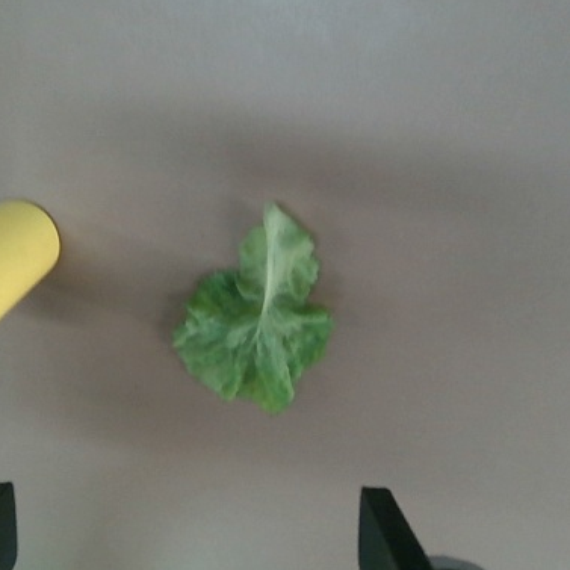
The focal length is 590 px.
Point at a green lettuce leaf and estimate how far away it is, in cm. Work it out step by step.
Location: (250, 336)
Edges: (211, 275), (324, 351)
Span in the image = √((324 − 211)² + (351 − 275)²) = 136 px
Physical span ≈ 10.8 cm
Distance = focal length × physical span ÷ span in the image = 590 × 10.8 ÷ 136 = 46.9 cm
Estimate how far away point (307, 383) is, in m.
0.485
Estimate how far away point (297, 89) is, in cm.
39.8
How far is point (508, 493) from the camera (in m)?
0.504
